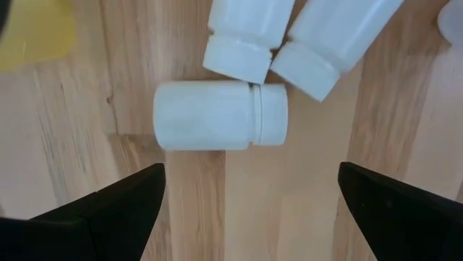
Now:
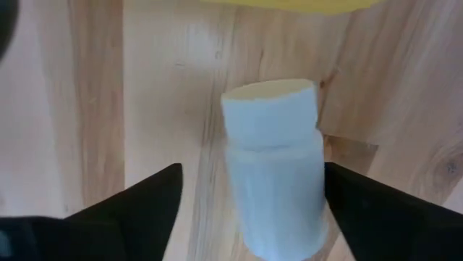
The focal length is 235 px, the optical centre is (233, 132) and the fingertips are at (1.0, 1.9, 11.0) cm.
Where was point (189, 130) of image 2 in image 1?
[32, 148]
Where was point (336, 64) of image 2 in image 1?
[111, 87]
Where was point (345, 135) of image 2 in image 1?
[137, 133]
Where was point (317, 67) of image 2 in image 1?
[100, 90]
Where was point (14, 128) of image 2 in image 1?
out of view
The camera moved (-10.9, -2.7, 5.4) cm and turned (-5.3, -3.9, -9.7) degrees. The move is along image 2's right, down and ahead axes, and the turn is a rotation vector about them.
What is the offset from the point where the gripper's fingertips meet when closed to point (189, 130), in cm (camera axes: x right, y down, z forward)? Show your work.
Same point in image 1: (32, 148)
Lens distortion: small
Without the rotation = (32, 148) rotated by (5.3, 3.9, 9.7) degrees = (59, 95)
Parallax in x = 59 - 189 = -130 px
Pixels from centre = 59 - 233 = -174 px
Depth = (focal length · move right - pixels from centre · move ahead) / parallax = (235 · (-10.9) - (-174) · 5.4) / (-130) = (-2561.5 - (-939.6)) / (-130) = -1621.9 / (-130) = 12.5 cm
Right of the camera = (x - centre x) · depth / focal length = (189 - 233) · 12.5 / 235 = -2.3 cm
Down from the camera = (y - centre y) · depth / focal length = (130 - 132) · 12.5 / 235 = -0.1 cm
Offset = (right, down, depth) - fingertips = (-2.3, -0.1, 12.5) - (1.0, 1.9, 11.0) = (-3.3, -2.0, 1.5) cm
Between the fingers? no
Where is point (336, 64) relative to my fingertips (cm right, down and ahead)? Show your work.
Same point in image 1: (111, 87)
Lens distortion: small
Without the rotation = (111, 87) rotated by (5.3, 3.9, 9.7) degrees = (139, 47)
Parallax in x = 139 - 336 = -197 px
Pixels from centre = 139 - 233 = -94 px
Depth = (focal length · move right - pixels from centre · move ahead) / parallax = (235 · (-10.9) - (-94) · 5.4) / (-197) = (-2561.5 - (-507.6)) / (-197) = -2053.9 / (-197) = 10.4 cm
Right of the camera = (x - centre x) · depth / focal length = (336 - 233) · 10.4 / 235 = 4.6 cm
Down from the camera = (y - centre y) · depth / focal length = (64 - 132) · 10.4 / 235 = -3.0 cm
Offset = (right, down, depth) - fingertips = (4.6, -3.0, 10.4) - (1.0, 1.9, 11.0) = (3.6, -4.9, -0.6) cm
Between the fingers? no
